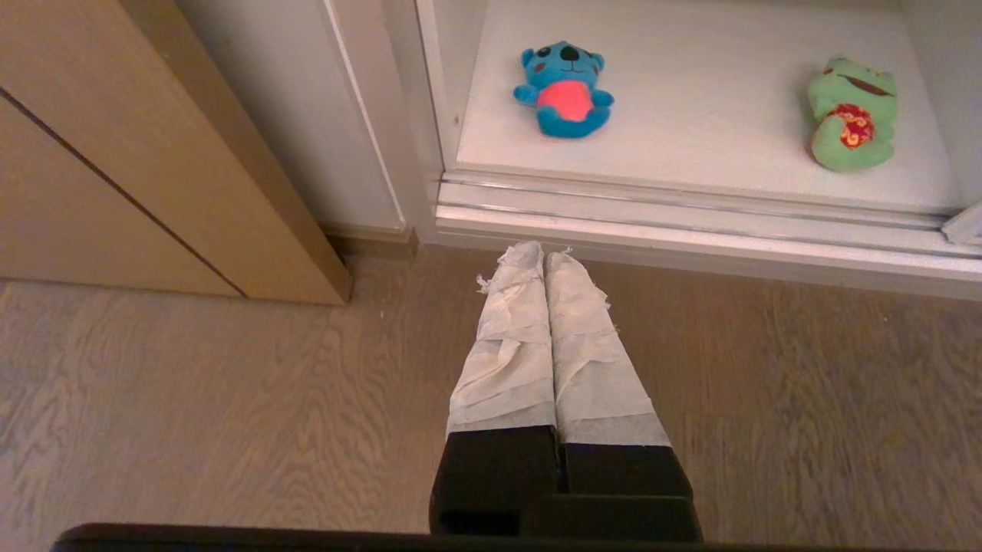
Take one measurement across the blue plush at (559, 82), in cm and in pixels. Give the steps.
Actual size: about 15.4 cm
Opposite edges: (551, 44), (572, 137)
Size in the image = sqrt((572 - 551)^2 + (137 - 44)^2) = 95 px
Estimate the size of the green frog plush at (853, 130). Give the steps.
Actual size: about 17.5 cm
Opposite edges: (850, 60), (856, 170)
Size in the image = sqrt((856 - 850)^2 + (170 - 60)^2) = 110 px
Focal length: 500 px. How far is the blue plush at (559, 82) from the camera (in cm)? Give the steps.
Distance from the camera = focal length * actual size / size in the image = 500 * 15.4 / 95 = 81.1 cm
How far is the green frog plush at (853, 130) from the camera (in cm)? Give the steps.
Distance from the camera = focal length * actual size / size in the image = 500 * 17.5 / 110 = 79.5 cm
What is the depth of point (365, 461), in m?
0.687
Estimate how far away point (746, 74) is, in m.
0.860
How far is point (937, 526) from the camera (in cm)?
64.4
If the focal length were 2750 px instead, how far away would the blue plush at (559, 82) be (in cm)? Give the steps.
Distance from the camera = focal length * actual size / size in the image = 2750 * 15.4 / 95 = 445.8 cm
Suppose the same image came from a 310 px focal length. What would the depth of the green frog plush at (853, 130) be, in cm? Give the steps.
Distance from the camera = focal length * actual size / size in the image = 310 * 17.5 / 110 = 49.3 cm
